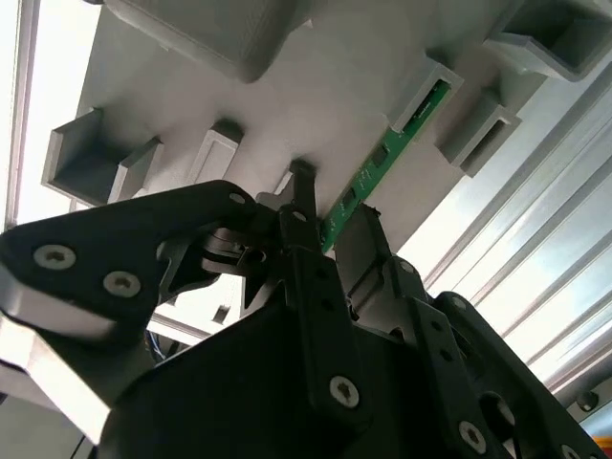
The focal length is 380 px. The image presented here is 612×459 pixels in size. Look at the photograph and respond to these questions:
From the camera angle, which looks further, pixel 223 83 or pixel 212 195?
pixel 223 83

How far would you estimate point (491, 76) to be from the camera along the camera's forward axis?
0.619ft

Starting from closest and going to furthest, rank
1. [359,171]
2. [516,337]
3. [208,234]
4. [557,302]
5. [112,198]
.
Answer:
[208,234] → [112,198] → [359,171] → [557,302] → [516,337]

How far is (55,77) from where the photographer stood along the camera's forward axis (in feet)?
0.68

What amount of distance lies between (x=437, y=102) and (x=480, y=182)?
74 mm

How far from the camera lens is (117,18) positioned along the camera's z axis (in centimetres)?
18.3

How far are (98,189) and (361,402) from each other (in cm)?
18.9

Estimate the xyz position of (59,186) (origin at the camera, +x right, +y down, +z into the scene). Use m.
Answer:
(-0.125, -0.020, 0.191)

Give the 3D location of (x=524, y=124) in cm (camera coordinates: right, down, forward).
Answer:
(12.0, -5.6, 20.5)

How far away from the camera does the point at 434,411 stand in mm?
71

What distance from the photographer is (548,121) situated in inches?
8.02

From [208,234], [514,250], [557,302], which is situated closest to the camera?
[208,234]

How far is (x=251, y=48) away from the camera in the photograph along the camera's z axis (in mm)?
63

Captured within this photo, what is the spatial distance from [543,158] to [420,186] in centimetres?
7.1

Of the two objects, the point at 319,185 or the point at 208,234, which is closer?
the point at 208,234

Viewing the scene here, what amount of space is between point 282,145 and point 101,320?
16.2cm

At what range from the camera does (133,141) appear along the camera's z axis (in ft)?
0.71

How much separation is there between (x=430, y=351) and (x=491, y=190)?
0.17m

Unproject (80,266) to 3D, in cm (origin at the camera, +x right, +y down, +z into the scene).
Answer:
(-4.1, 0.7, 7.0)

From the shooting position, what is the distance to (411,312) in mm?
97

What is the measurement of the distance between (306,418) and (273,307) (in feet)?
0.10

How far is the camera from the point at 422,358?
83 millimetres

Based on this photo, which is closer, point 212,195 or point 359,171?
point 212,195
